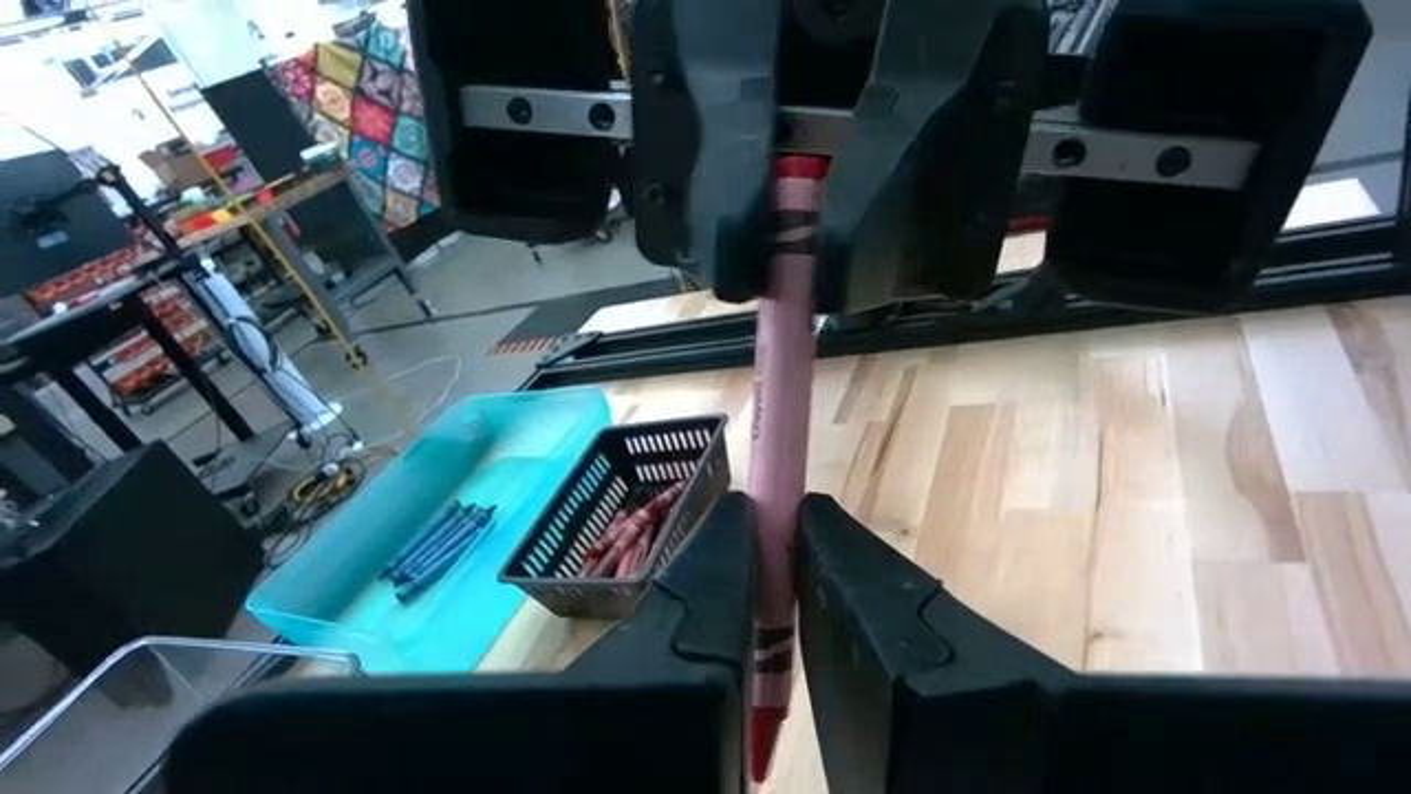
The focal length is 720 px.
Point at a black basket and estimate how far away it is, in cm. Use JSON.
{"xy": [644, 455], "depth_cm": 54.4}
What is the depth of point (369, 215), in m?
4.475
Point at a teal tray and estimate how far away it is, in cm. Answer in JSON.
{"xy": [497, 453], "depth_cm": 68.9}
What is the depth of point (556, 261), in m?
4.409
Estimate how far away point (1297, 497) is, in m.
0.345
